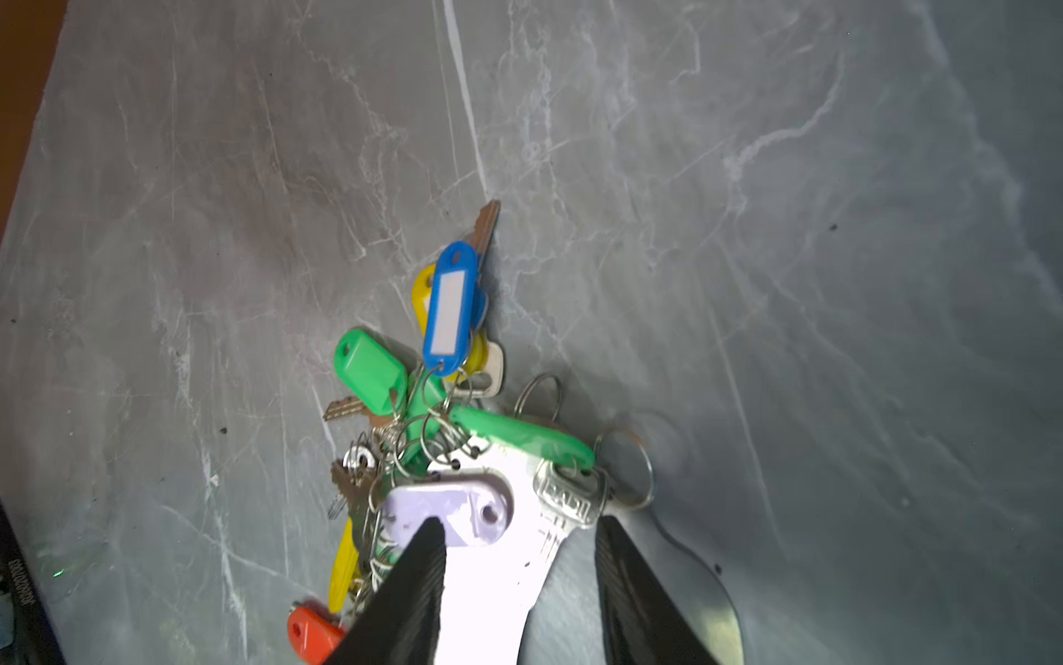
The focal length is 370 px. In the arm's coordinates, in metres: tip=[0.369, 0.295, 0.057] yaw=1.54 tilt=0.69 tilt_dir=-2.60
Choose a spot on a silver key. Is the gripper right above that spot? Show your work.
Silver key: at (570, 501)
Going straight down, the gripper lands at: (551, 496)
Gap right in the image ≈ 0.006 m
Gap up in the image ≈ -0.001 m
Image right, in the arm's axes = (cos(yaw), sin(yaw)) = (cos(1.54), sin(1.54)) = (0.031, 1.000)
Image up, in the arm's axes = (-sin(yaw), cos(yaw)) = (-1.000, 0.031)
Move = gap right × image right + gap up × image up = 0.006 × (0.031, 1.000) + (-0.001) × (-1.000, 0.031) = (0.001, 0.006) m
Target = tip + move = (0.369, 0.295) + (0.001, 0.006) = (0.370, 0.301) m
Length of the move = √(0.001² + 0.006²) = 0.006 m
Lined up (within 0.02 m)? 0.006 < 0.02, so yes
